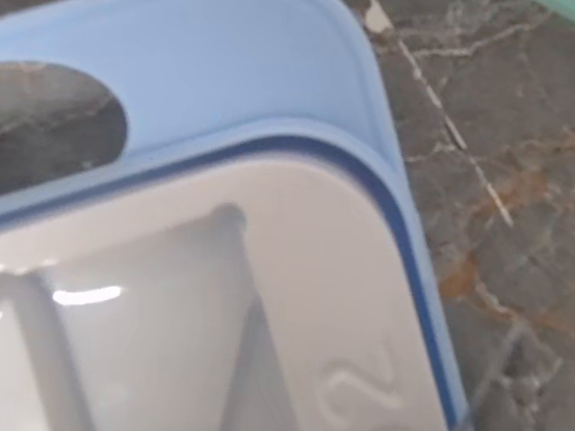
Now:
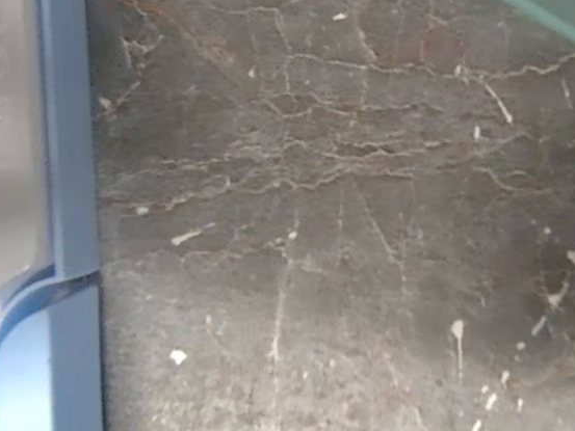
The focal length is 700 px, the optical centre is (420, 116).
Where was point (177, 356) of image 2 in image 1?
out of view
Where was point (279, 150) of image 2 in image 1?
out of view
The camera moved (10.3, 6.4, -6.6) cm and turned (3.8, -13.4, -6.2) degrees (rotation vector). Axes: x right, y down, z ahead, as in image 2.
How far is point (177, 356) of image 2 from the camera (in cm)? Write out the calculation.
Match in image 1: out of view, so can't triangulate
Depth by eye ~ 16.4 cm
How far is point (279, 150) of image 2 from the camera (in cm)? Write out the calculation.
Match in image 1: out of view, so can't triangulate
Depth by eye ~ 16.1 cm
